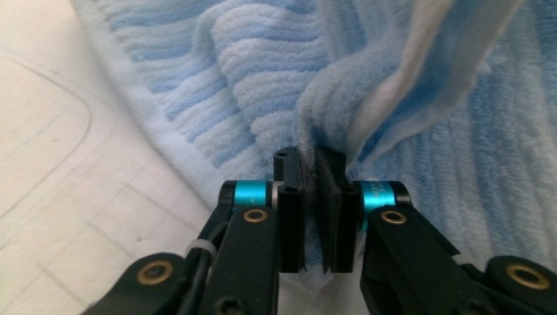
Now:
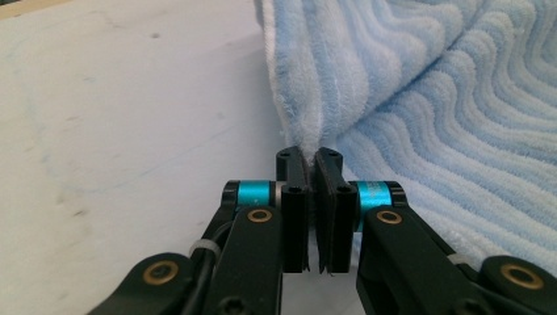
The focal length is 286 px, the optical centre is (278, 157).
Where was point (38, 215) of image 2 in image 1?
out of view
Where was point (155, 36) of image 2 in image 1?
out of view
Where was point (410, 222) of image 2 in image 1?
on the gripper
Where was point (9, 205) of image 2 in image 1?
out of view
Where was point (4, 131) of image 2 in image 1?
out of view
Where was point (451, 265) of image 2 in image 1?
on the gripper
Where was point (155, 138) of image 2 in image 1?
out of view
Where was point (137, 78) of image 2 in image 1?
out of view
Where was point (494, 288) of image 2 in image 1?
on the gripper
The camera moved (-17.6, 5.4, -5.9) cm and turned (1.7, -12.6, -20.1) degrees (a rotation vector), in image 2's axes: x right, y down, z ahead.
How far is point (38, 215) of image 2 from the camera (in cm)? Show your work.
Match in image 1: out of view, so can't triangulate
Depth ≈ 13.4 cm
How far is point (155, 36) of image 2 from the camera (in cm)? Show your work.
Match in image 1: out of view, so can't triangulate
Depth ≈ 21.7 cm
